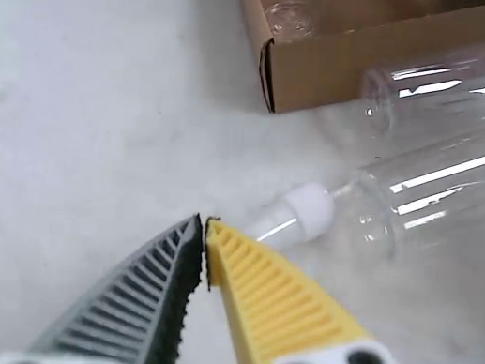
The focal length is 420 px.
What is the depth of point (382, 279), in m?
0.212
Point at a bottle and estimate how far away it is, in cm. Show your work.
Position in the image: (407, 203)
Edge pixels: (383, 160), (409, 252)
Apparent span = √((409 - 383)² + (252 - 160)²) = 96 px
True span ≈ 5.4 cm
Depth = focal length × true span / apparent span = 420 × 5.4 / 96 = 23.6 cm
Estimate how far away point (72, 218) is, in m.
0.255
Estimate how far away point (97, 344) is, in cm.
8.1
